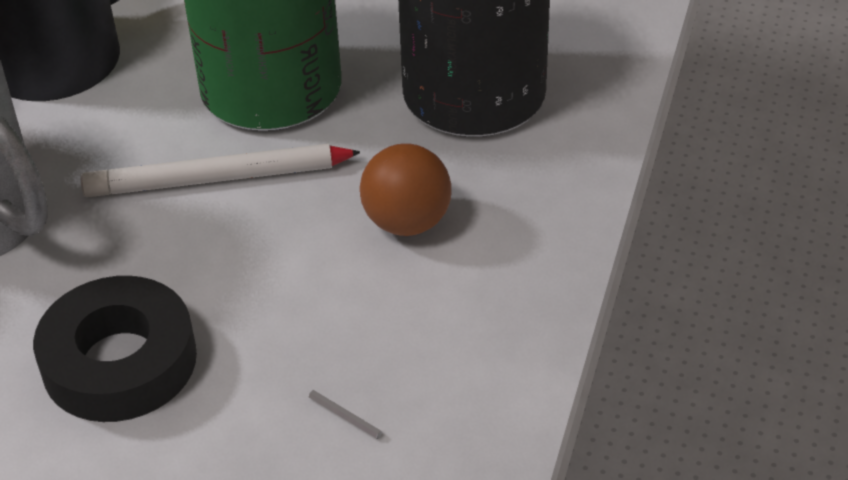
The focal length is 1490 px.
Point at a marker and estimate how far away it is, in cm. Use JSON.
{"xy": [213, 169], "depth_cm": 72.3}
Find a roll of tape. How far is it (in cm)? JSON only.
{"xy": [128, 375], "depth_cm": 62.2}
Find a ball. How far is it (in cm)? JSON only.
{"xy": [405, 189], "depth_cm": 67.2}
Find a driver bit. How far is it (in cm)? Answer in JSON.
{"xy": [345, 414], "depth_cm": 62.4}
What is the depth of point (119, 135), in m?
0.758
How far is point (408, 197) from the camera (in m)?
0.672
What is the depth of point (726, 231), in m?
1.594
